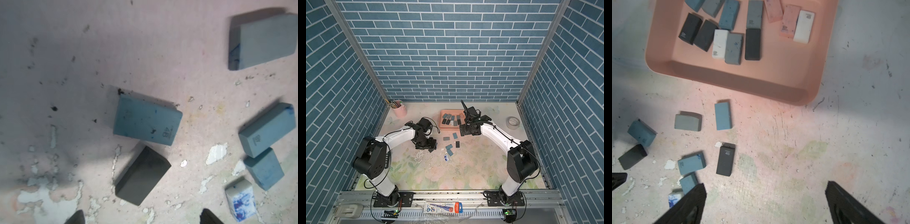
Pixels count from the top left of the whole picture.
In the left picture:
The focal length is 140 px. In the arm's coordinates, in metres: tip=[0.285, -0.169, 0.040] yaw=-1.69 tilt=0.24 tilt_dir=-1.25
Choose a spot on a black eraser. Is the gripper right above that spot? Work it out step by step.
Black eraser: at (141, 175)
Where the gripper would land: (137, 192)
Gap right in the image ≈ 0.003 m
Gap up in the image ≈ 0.014 m
Image right, in the arm's axes = (cos(yaw), sin(yaw)) = (cos(-1.69), sin(-1.69)) = (-0.119, -0.993)
Image up, in the arm's axes = (-sin(yaw), cos(yaw)) = (0.993, -0.119)
Move = gap right × image right + gap up × image up = 0.003 × (-0.119, -0.993) + 0.014 × (0.993, -0.119) = (0.014, -0.005) m
Goal = tip + move = (0.285, -0.169) + (0.014, -0.005) = (0.299, -0.174) m
Length of the move = √(0.014² + (-0.005)²) = 0.015 m
Lined up (within 0.02 m)? 0.015 < 0.02, so yes
